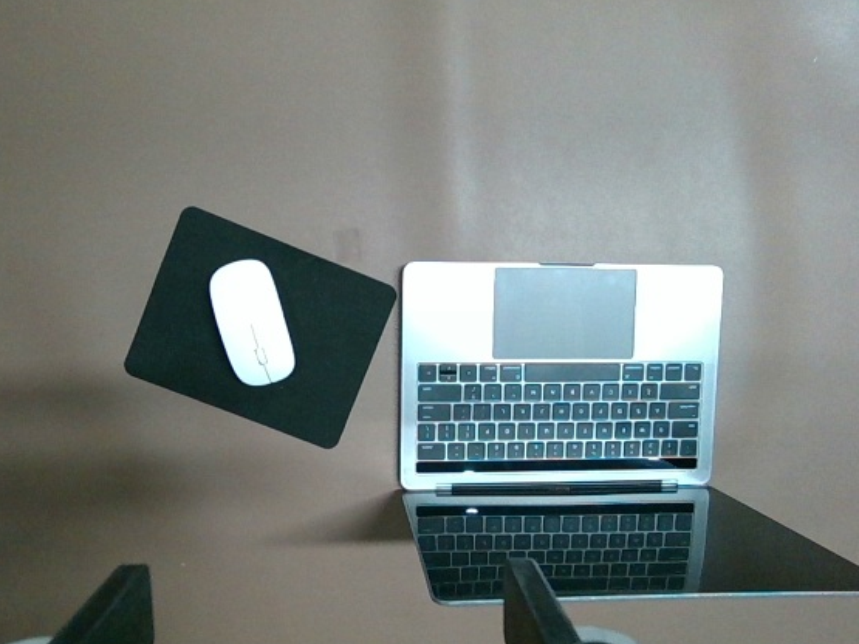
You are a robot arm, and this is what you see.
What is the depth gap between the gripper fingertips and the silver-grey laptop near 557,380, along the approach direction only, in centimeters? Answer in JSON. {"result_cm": 39.7}
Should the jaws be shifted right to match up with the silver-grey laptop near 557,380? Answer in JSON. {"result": true}
